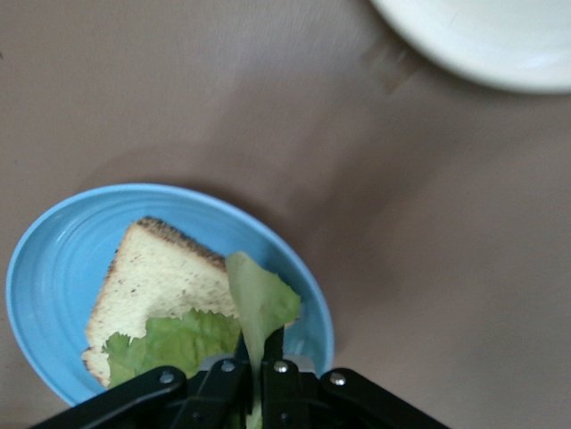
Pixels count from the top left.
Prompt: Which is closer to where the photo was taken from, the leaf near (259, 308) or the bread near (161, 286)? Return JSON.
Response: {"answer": "leaf"}

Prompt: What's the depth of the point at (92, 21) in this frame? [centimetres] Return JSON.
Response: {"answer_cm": 17.0}

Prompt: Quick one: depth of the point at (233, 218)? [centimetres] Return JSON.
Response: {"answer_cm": 18.7}

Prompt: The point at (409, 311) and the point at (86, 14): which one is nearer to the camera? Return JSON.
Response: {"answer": "point at (86, 14)"}

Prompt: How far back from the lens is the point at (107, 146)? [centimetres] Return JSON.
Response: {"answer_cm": 19.4}

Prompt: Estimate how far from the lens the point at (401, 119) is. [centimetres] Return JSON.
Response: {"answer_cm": 17.3}

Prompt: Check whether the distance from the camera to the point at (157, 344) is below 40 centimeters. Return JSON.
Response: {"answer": true}

